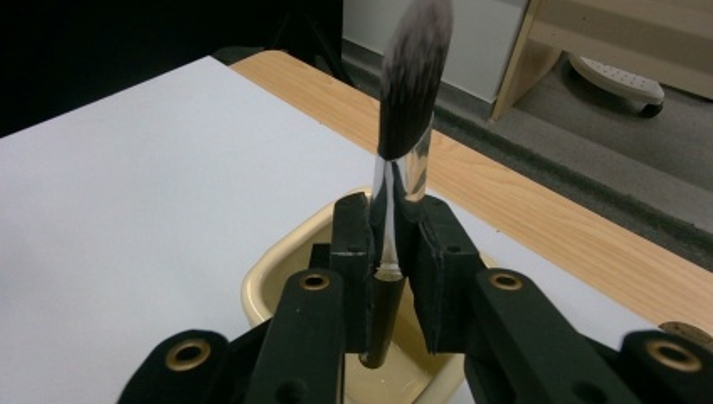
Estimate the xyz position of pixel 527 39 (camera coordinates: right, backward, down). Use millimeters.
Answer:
(550, -1164, -519)

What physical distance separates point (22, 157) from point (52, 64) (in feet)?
3.160

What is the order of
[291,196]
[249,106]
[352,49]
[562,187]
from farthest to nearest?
[352,49] → [562,187] → [249,106] → [291,196]

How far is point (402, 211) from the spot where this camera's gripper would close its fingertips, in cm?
2.3

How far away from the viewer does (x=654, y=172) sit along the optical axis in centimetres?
124.3

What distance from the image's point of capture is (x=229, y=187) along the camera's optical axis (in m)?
0.310

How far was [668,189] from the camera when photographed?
119.5cm

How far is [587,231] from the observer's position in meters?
0.313

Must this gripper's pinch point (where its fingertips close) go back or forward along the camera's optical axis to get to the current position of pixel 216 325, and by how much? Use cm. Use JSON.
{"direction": "forward", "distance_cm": 11.8}

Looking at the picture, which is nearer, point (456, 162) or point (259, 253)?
point (259, 253)

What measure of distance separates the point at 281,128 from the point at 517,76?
120.4 cm

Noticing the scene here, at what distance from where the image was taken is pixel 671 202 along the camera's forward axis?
116.0 centimetres

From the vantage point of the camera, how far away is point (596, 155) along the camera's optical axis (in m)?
1.299

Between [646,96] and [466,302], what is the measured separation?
5.736 ft

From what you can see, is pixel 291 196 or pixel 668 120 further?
pixel 668 120

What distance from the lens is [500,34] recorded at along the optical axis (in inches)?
47.12

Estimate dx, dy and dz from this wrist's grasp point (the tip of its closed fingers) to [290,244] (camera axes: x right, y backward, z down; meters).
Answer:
(-0.035, -0.032, 0.011)

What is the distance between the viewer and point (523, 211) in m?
0.327

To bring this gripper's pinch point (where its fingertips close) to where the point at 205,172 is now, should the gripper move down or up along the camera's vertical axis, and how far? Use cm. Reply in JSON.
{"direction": "up", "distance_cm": 3.2}

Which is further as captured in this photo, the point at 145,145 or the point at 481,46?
the point at 481,46

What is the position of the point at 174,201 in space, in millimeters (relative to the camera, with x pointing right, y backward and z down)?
(-149, -299, 0)

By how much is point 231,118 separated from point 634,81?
1.638 meters

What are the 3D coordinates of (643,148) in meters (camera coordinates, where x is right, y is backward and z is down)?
(1.050, -1.324, -0.192)

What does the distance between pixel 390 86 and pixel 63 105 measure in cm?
140.4

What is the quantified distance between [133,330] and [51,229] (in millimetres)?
121

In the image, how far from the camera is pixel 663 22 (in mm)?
937

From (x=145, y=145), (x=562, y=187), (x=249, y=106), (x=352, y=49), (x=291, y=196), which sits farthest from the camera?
(x=352, y=49)
